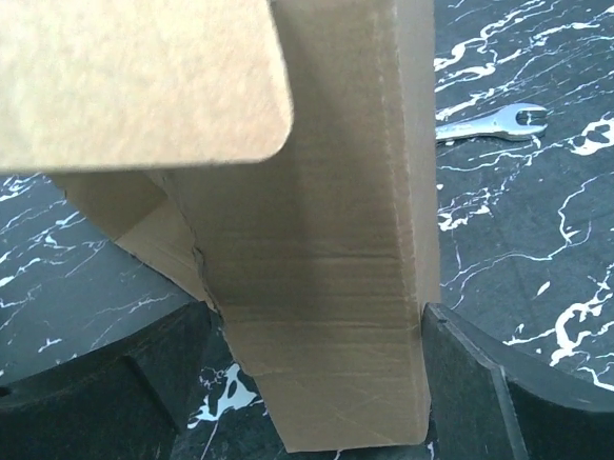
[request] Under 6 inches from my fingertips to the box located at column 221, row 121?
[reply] yes
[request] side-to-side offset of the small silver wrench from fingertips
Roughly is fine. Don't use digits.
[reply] five inches right
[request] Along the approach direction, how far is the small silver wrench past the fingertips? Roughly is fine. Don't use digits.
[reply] eight inches
